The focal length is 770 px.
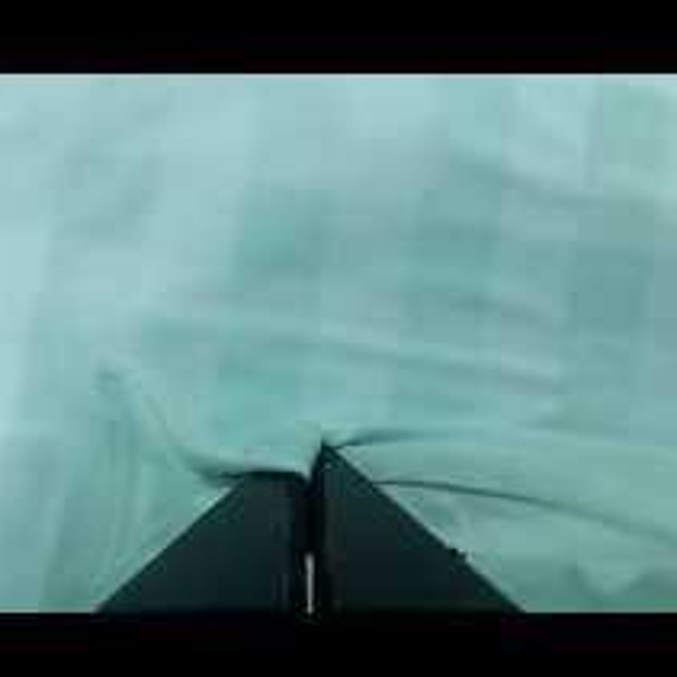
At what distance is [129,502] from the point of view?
31.3 centimetres

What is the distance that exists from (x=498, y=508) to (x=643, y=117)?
0.193 m

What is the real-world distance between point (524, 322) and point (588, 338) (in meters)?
0.032

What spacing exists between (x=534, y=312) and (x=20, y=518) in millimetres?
234

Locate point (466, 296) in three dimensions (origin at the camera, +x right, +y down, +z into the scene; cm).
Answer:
(5.7, -1.8, 34.2)

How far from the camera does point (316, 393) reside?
32.9cm

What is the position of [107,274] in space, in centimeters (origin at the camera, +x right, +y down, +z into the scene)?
(-9.5, -2.6, 31.5)

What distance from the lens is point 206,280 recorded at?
0.322 meters

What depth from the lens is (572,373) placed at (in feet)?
1.146

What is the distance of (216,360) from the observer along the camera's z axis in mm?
322

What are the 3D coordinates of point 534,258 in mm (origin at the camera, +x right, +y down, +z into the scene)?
(88, -36, 348)

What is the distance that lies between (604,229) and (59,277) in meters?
0.240

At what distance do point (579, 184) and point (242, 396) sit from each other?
7.07 inches

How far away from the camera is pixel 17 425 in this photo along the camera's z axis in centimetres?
30.7

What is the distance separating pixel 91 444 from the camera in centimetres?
31.2

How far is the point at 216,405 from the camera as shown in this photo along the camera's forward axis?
32.1cm

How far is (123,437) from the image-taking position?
0.314 m

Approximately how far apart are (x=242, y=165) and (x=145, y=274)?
0.209 feet
